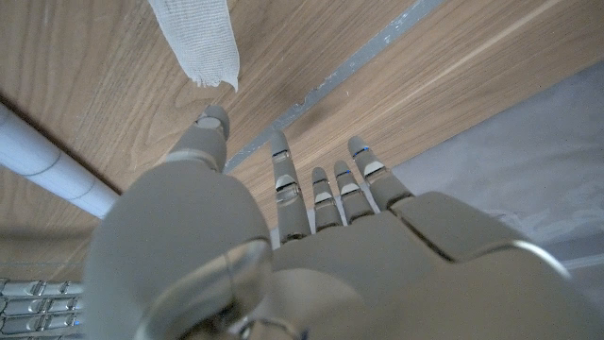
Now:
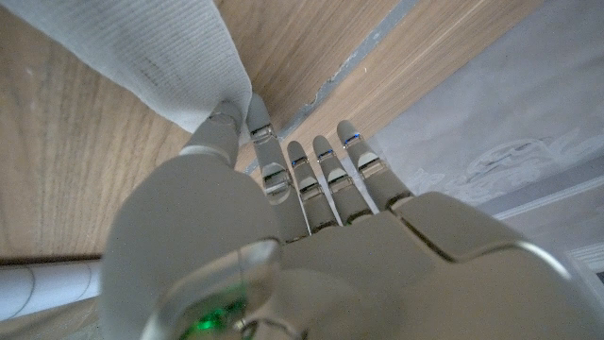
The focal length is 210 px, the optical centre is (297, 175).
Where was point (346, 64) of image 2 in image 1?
[331, 81]
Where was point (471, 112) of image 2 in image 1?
[455, 177]
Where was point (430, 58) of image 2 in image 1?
[413, 111]
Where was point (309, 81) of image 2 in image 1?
[299, 82]
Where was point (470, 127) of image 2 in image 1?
[453, 190]
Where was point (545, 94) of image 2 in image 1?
[523, 174]
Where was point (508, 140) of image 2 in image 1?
[486, 207]
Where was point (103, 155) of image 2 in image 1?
[145, 73]
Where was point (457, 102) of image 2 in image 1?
[444, 166]
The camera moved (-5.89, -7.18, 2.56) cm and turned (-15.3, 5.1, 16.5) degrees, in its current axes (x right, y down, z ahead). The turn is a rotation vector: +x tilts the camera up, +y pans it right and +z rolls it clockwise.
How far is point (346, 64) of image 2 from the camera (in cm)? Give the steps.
Same point in image 1: (331, 81)
Lens distortion: small, but non-square pixels can throw off triangulation
Estimated depth ~ 17.1 cm
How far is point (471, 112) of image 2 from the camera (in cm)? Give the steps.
Same point in image 1: (455, 177)
Lens distortion: small
With the camera's turn undone = (455, 177) rotated by (15.3, -5.1, -16.5) degrees = (422, 79)
Disparity in x = 422 - 471 = -49 px
Pixels from centre = 422 - 297 = 125 px
Depth = (focal length * move right - pixels from centre * move ahead) / disparity = (210 * (-5.89) - 125 * 2.56) / (-49) = (-1236.9 - 320) / (-49) = -1556.9 / (-49) = 31.8 cm
